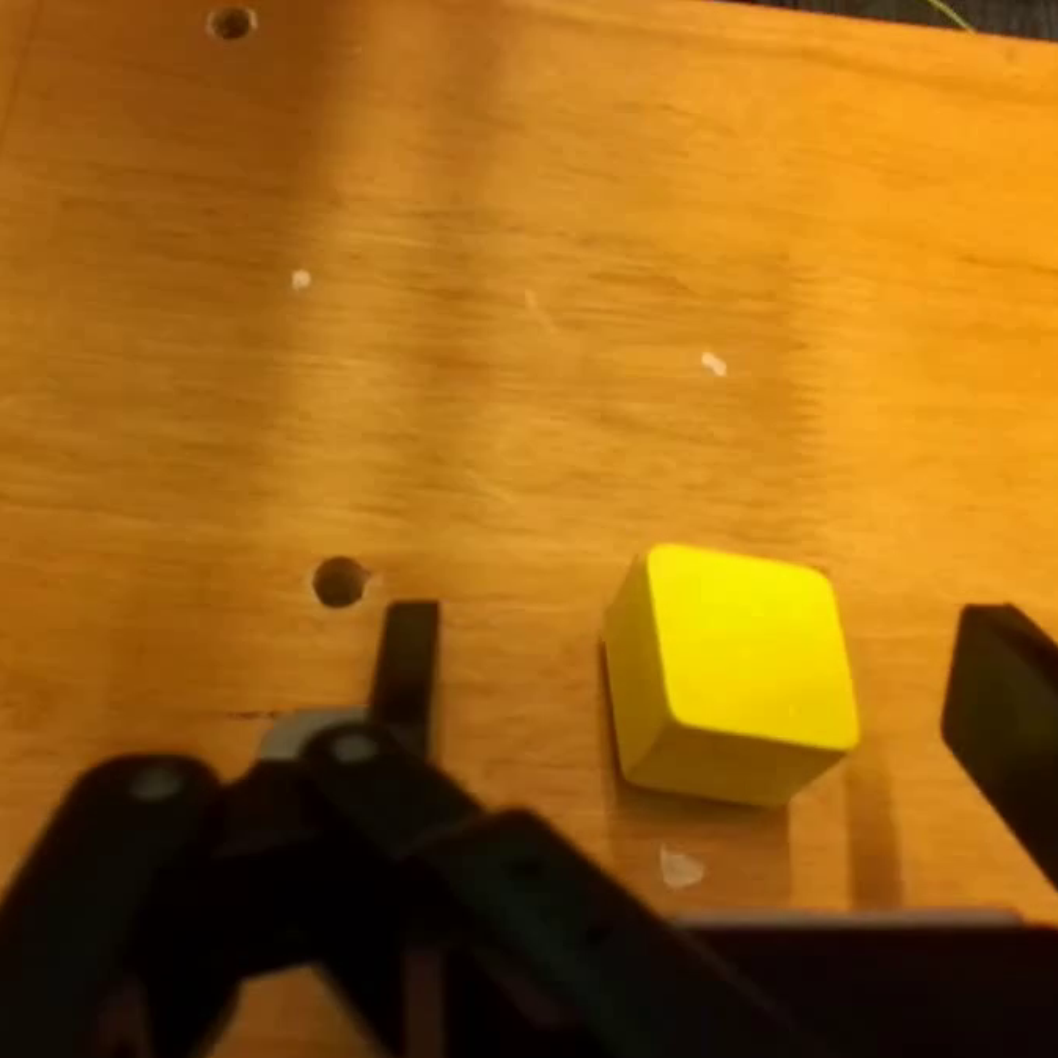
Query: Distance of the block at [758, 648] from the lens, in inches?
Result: The depth is 7.7 inches.
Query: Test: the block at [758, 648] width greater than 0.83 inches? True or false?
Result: True
